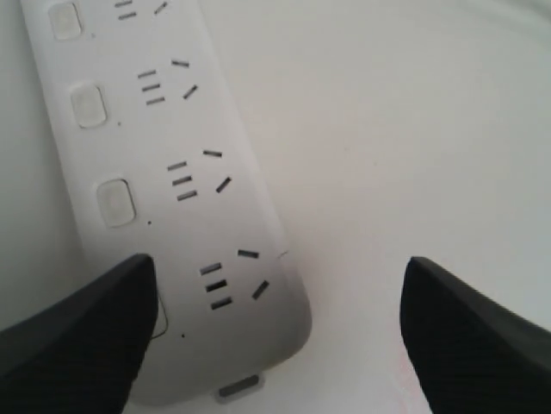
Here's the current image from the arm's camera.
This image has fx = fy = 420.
I need to line up with the power strip at (165, 185). How far sideways?
a) 42 mm to the left b) 42 mm to the right
a
If the end effector travels 100 mm straight along where it's pointed, does it stop short of the power strip at (165, 185)?
a) Yes b) No
b
The power strip at (165, 185): how far above or below the gripper axis, as the wrist camera sees it? Measure in mm.
19 mm up.
